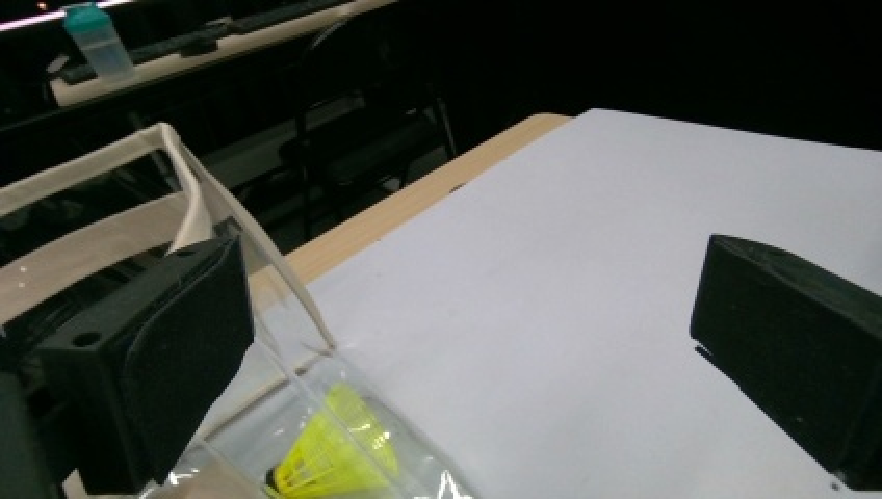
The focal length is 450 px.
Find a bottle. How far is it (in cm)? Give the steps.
Position in the image: (102, 48)
Edges: (81, 53), (116, 30)
Apparent size = sqrt((116 - 81)^2 + (53 - 30)^2) = 42 px
Actual size: about 9.1 cm
Distance from the camera = focal length * actual size / apparent size = 450 * 9.1 / 42 = 97.5 cm
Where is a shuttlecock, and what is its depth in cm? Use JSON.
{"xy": [327, 454], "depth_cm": 28.5}
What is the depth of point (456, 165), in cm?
63.4
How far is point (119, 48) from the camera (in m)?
1.032
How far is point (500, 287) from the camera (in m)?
0.388
